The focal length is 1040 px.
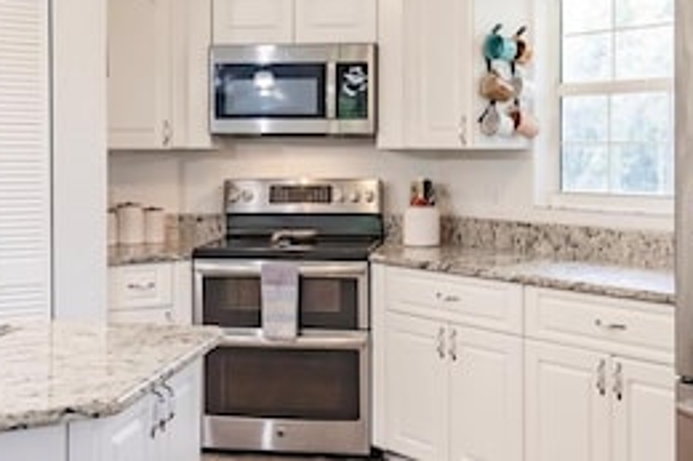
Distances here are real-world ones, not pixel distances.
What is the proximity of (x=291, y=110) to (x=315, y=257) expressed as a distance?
70 centimetres

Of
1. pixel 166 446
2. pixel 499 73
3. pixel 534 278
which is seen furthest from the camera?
pixel 499 73

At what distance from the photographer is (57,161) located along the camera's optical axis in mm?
4061

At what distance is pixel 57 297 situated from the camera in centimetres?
410

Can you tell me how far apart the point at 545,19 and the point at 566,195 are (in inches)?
30.2

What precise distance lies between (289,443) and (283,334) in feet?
1.54

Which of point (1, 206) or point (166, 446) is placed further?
point (1, 206)

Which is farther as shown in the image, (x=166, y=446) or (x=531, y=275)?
(x=531, y=275)

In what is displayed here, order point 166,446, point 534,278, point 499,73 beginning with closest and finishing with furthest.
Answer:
1. point 166,446
2. point 534,278
3. point 499,73

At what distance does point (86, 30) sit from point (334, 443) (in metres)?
1.99

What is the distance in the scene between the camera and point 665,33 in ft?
13.4

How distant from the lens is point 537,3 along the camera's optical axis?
4496 mm

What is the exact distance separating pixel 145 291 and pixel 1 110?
984mm

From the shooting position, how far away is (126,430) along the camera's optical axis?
80.8 inches

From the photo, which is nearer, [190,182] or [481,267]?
[481,267]

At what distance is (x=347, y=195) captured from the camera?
495 centimetres

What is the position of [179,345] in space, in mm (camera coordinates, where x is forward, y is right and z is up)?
(2390, -382, -260)

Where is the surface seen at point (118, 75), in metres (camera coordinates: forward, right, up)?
(4.59, -1.02, 0.69)

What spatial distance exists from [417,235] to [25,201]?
1716mm

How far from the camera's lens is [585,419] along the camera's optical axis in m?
3.58

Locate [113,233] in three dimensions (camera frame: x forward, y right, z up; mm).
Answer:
(4775, -1076, -9)

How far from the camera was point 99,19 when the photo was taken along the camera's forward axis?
4.13 meters

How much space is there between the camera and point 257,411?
446 centimetres
